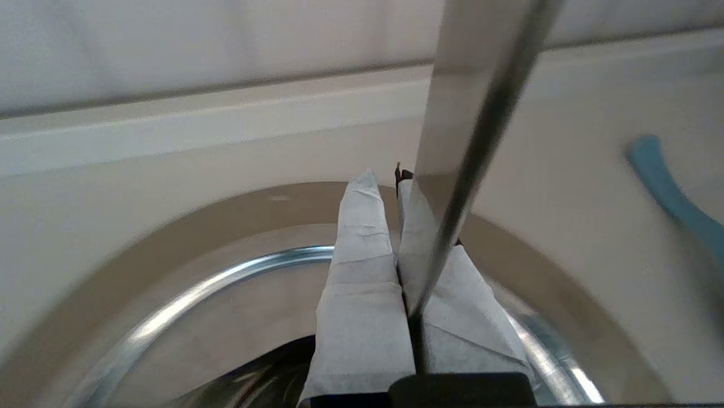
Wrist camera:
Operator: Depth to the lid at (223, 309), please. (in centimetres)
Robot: 18.0 centimetres.
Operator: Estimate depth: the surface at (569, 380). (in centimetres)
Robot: It's 17.1 centimetres away.
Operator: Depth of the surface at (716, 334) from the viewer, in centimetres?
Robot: Looks like 19.3 centimetres.
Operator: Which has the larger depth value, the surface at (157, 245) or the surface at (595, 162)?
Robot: The surface at (595, 162) sits farther back.
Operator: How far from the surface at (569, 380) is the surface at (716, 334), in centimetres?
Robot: It comes to 8.8 centimetres.
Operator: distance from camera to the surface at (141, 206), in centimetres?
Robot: Depth: 20.8 centimetres.
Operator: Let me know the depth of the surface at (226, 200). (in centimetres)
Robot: Maybe 20.9 centimetres.
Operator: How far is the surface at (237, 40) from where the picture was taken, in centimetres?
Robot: Depth: 21.3 centimetres.
